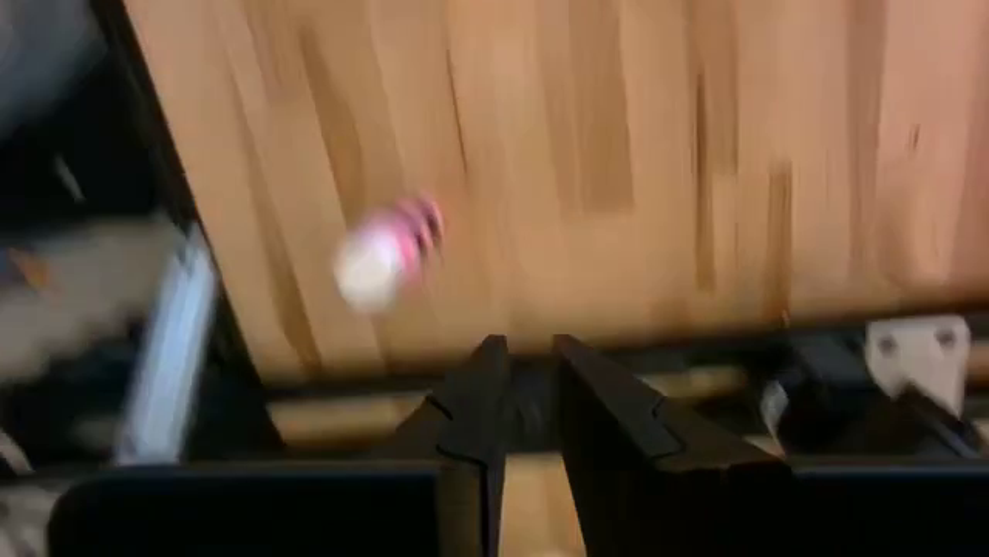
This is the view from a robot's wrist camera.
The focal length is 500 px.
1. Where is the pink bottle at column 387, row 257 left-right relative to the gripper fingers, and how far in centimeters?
left 5.7 centimeters
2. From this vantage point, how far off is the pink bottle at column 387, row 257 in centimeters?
22.3 centimeters
